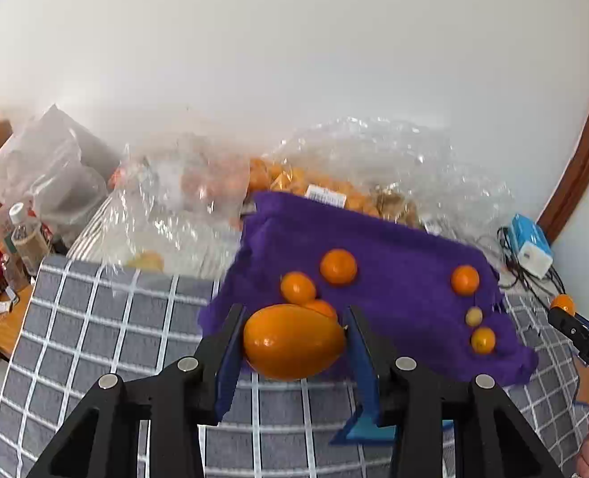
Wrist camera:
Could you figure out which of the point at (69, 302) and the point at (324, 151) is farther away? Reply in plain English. The point at (324, 151).
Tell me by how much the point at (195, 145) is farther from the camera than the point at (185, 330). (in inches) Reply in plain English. Estimated 3.8 in.
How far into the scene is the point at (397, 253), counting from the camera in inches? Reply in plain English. Estimated at 14.3 in.
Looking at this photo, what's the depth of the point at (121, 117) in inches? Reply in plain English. I'd say 15.6 in.
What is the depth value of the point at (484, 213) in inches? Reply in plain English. That's 16.8 in.
